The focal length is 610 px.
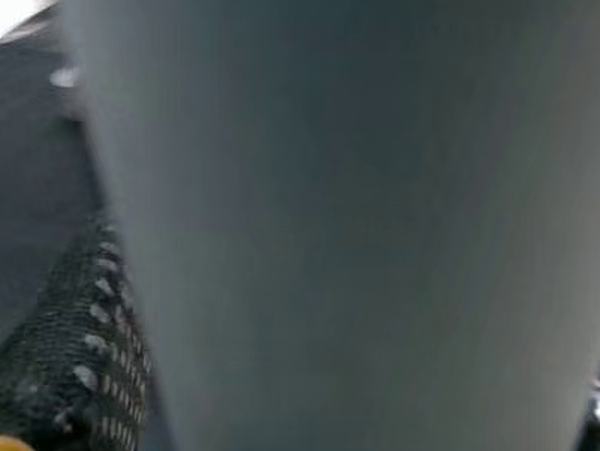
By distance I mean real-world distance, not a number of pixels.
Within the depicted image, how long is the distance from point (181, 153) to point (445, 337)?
0.030 meters

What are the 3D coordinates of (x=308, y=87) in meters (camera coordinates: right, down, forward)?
(0.001, -0.011, 0.047)

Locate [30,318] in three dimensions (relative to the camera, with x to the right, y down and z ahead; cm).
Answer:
(-3.0, 1.0, 6.5)

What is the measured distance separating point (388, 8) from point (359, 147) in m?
0.011

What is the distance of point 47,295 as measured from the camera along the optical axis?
0.220 ft

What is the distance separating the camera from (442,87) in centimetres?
4.7

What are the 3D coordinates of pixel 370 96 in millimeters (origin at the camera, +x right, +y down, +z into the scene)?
(5, -10, 47)

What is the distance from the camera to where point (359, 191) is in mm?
52

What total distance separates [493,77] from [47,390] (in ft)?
0.159

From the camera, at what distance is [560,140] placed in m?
0.050

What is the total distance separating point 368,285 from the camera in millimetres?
57

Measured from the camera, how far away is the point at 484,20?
0.145ft

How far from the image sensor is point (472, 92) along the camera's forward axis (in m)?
0.047

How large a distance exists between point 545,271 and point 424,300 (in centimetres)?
1.1

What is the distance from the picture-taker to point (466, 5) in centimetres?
4.4

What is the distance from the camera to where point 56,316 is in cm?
6.3
